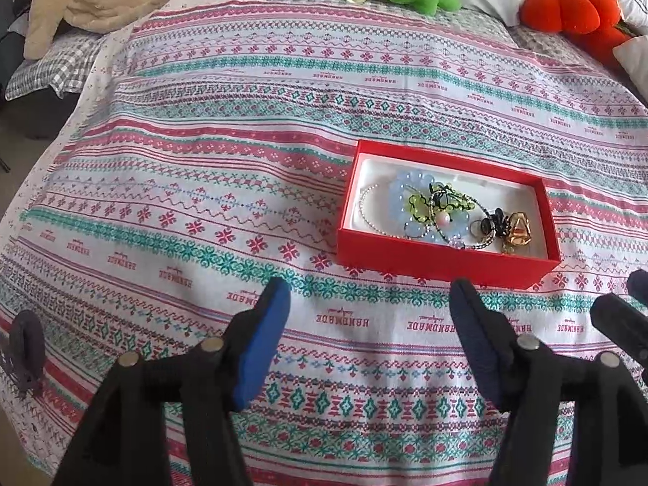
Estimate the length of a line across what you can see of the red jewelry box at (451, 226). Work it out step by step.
True size ≈ 10.8 cm
Opposite edges: (443, 280), (462, 157)
Apparent size = √((462 − 443)² + (280 − 157)²) = 124 px
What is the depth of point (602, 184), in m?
0.34
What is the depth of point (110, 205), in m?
0.23
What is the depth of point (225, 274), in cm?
22.0
